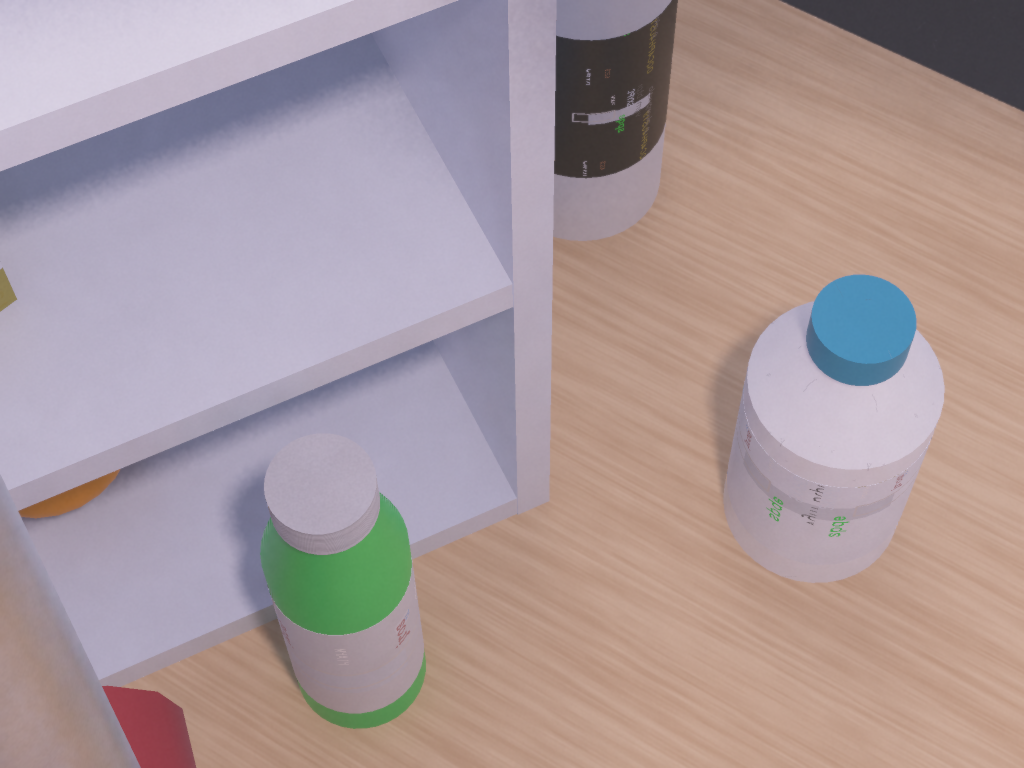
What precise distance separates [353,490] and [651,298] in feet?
0.71

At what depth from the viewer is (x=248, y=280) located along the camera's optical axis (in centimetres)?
52.1

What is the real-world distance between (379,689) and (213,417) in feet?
0.40

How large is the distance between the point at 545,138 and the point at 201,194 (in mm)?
118

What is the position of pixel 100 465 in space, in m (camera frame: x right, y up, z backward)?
(-0.109, -0.022, -0.501)

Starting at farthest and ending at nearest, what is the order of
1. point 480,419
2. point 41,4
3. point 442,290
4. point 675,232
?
point 675,232 > point 480,419 > point 442,290 > point 41,4

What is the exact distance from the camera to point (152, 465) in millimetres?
645

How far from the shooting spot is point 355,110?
1.803ft

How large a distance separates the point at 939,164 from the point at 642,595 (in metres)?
0.21

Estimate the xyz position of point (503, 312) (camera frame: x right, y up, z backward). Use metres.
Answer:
(-0.002, 0.021, -0.545)

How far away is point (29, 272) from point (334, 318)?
87 millimetres

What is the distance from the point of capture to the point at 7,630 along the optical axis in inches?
10.48

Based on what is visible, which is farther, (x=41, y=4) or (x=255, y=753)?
(x=255, y=753)

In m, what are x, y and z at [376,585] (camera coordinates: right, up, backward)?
(-0.038, -0.056, -0.527)

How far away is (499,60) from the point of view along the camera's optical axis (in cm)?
44.3

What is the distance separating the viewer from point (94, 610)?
0.62 metres

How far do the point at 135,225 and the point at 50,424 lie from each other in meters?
0.07

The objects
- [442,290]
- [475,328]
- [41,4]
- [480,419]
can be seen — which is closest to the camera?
[41,4]

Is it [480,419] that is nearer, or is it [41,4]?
[41,4]

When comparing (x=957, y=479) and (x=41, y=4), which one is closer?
(x=41, y=4)

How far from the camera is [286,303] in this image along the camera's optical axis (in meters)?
0.52

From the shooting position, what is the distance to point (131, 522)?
635 millimetres

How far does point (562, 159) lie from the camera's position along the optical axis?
25.97 inches
